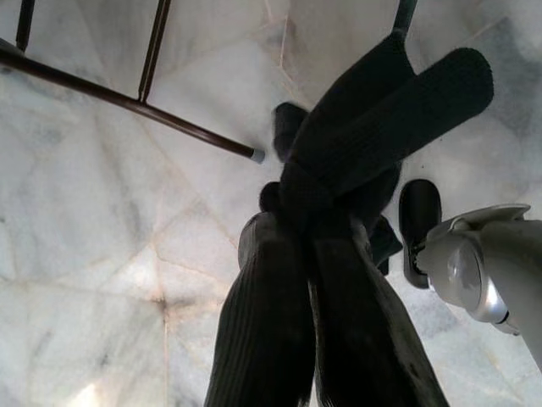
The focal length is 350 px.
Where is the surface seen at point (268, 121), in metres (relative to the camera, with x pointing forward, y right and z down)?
(0.657, -0.009, -0.154)

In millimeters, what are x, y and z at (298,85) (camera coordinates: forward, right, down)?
(643, 49, -220)

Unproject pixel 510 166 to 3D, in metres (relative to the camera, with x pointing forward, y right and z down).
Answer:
(0.578, 0.407, -0.060)

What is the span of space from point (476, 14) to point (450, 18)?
1.56 inches

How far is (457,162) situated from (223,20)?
0.513m

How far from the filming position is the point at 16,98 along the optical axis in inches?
31.89

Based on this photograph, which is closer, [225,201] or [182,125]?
[182,125]

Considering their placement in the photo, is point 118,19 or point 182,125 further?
point 118,19

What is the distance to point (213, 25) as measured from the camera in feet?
2.186

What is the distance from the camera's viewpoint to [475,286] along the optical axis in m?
0.269

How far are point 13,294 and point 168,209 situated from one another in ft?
1.676

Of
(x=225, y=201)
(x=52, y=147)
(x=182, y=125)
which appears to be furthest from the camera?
(x=52, y=147)

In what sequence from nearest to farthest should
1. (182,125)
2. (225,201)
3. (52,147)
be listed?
(182,125), (225,201), (52,147)

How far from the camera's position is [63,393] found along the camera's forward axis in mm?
848

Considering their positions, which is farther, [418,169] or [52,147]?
[52,147]

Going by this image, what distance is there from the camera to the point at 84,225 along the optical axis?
78.7cm

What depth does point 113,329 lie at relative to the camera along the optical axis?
0.790m

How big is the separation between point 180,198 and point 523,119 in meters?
0.646

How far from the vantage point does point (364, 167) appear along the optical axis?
0.082 m

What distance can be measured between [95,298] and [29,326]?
22.8 cm

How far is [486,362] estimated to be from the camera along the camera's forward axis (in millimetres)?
605

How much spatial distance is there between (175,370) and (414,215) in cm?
60.3

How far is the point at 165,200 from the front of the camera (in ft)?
2.370
